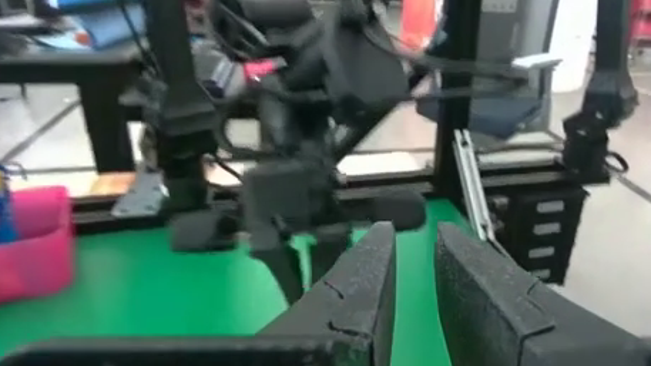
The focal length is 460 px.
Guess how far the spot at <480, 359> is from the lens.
7.3 centimetres
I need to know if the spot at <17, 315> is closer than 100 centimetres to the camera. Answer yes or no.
Yes
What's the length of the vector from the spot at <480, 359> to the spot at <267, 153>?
29.2 centimetres
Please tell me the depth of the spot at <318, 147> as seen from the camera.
34.7 centimetres
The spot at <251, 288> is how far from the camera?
49.8 centimetres
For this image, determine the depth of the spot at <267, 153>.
35.2 centimetres
